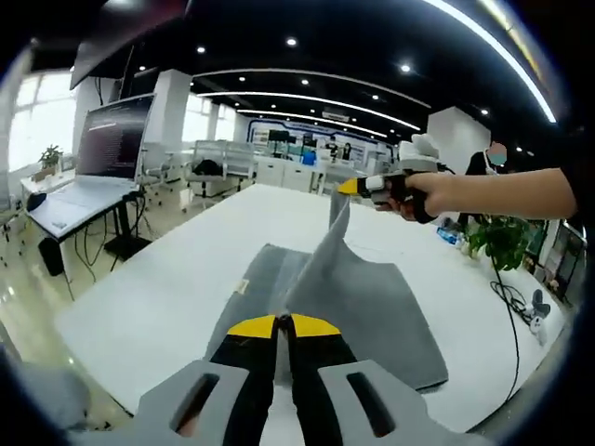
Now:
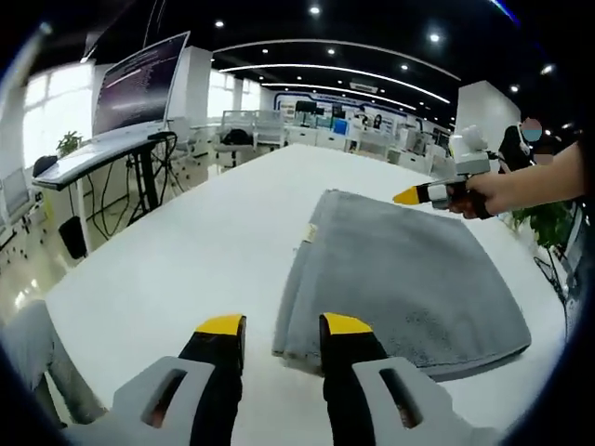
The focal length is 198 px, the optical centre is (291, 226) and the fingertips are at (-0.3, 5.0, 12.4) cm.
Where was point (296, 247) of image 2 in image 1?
[229, 297]
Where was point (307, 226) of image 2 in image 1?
[240, 280]
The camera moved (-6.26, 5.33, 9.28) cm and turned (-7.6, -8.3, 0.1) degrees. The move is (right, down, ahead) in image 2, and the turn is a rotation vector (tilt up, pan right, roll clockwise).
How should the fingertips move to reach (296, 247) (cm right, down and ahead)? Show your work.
Same point in image 1: (229, 297)
Lens distortion: too large to triangulate
Depth ≈ 23.6 cm
Right of the camera = (x - centre x) · depth / focal length = (296 - 291) · 23.6 / 198 = 0.6 cm
Down from the camera = (y - centre y) · depth / focal length = (247 - 226) · 23.6 / 198 = 2.5 cm
From the fingertips = (right, down, depth) - fingertips = (0.6, 2.5, 23.6) - (-0.3, 5.0, 12.4) = (0.9, -2.5, 11.2) cm
Between the fingers? no
